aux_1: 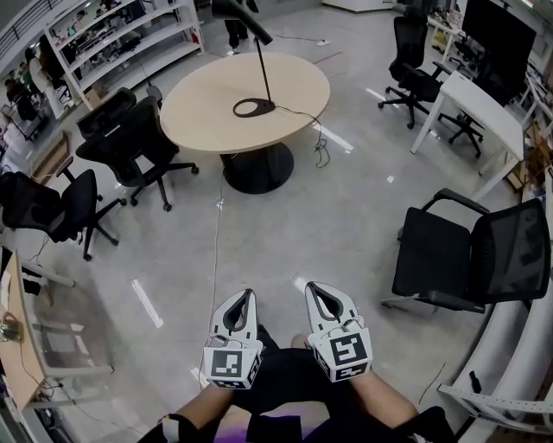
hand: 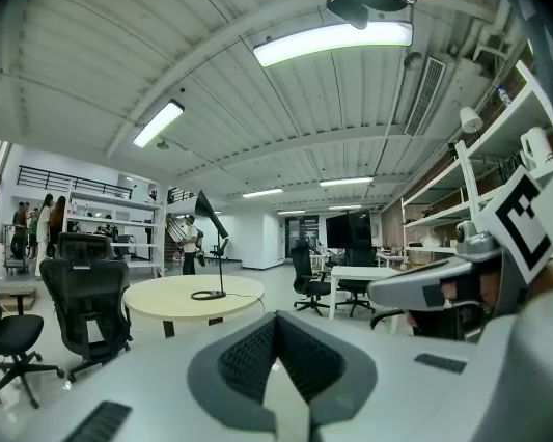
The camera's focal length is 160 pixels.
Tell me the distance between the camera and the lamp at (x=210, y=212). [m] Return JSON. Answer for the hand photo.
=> {"estimate_m": 0.93}
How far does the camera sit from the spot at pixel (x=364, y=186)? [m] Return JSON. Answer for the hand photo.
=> {"estimate_m": 4.61}
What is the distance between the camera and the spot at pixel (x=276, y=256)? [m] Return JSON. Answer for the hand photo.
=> {"estimate_m": 6.09}
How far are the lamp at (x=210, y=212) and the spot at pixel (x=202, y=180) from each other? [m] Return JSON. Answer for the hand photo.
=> {"estimate_m": 3.98}
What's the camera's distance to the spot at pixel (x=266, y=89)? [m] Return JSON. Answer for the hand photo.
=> {"estimate_m": 1.66}
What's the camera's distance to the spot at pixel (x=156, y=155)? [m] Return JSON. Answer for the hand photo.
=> {"estimate_m": 2.82}
